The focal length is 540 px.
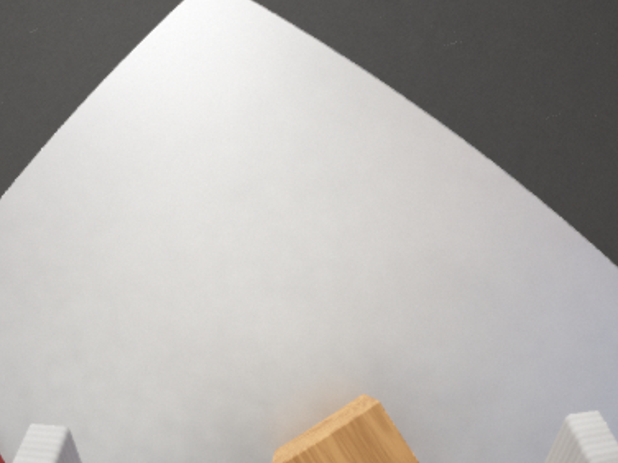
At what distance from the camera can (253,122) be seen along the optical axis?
227 millimetres

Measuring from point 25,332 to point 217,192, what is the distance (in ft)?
0.336

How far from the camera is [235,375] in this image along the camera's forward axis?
20.1 cm

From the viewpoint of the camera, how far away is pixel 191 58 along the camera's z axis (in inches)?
9.25

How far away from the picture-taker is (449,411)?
199 mm

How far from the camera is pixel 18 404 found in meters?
0.195

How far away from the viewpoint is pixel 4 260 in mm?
210

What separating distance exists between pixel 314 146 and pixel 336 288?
0.197 feet

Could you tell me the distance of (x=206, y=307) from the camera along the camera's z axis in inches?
8.17

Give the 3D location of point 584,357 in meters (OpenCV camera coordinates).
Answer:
(0.118, 0.052, 0.205)

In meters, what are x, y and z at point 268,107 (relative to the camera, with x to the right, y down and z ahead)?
(-0.017, -0.054, 0.229)

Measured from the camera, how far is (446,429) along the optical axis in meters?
0.198

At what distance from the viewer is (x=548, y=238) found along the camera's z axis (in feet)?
0.713

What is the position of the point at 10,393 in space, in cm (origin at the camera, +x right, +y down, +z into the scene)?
(-12.6, 6.9, 19.6)
